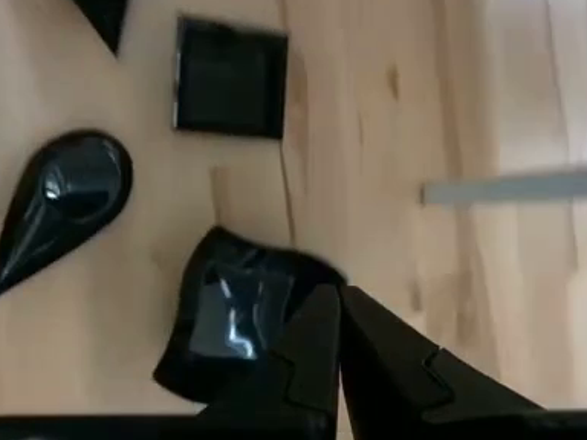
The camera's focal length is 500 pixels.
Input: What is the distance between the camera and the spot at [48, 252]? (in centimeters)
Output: 24.3cm
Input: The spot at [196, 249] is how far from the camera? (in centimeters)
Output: 28.4cm
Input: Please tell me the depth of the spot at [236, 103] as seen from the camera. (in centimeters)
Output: 28.7cm
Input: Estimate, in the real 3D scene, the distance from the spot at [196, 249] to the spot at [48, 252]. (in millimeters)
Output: 76mm
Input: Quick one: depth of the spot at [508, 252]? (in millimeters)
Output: 364mm
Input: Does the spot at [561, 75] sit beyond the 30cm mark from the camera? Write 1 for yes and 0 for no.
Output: 1
